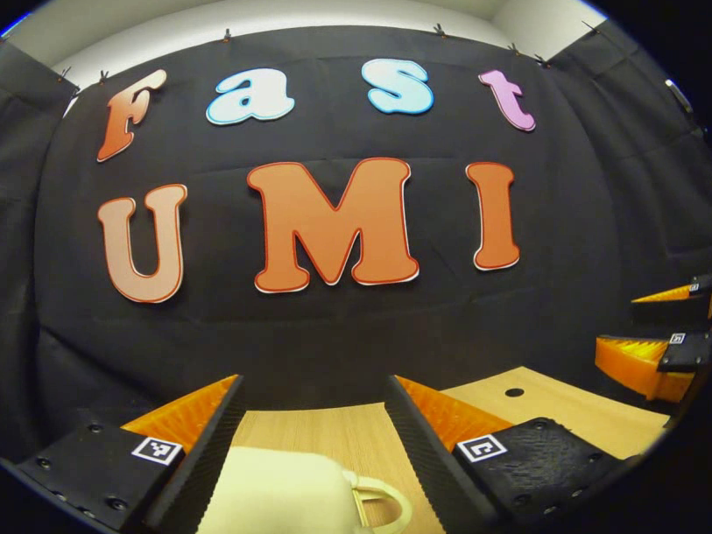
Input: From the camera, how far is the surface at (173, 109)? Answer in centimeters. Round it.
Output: approx. 53 cm
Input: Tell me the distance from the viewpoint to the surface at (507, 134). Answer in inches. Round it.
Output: approx. 27 in
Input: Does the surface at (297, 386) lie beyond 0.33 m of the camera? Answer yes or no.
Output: yes
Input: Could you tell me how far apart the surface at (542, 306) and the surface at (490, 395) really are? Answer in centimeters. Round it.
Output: approx. 36 cm
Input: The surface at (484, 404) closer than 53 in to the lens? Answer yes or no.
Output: yes
